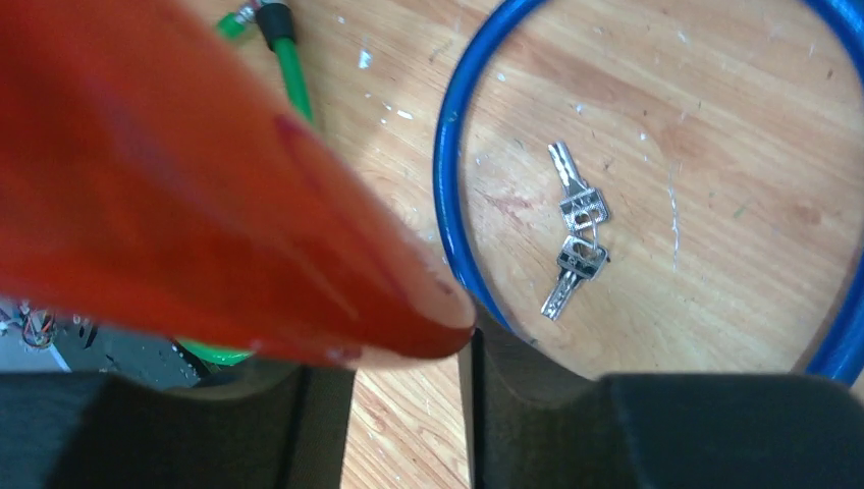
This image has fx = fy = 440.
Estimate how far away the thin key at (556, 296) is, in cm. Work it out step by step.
Physical size: about 2.4 cm
Edges: (545, 315), (573, 272)
Size in the image = sqrt((573 - 545)^2 + (315 - 272)^2) = 51 px
Depth = focal length * physical size / size in the image = 440 * 2.4 / 51 = 20.7 cm
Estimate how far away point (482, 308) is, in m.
0.12
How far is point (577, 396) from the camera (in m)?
0.04
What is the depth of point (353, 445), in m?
0.26
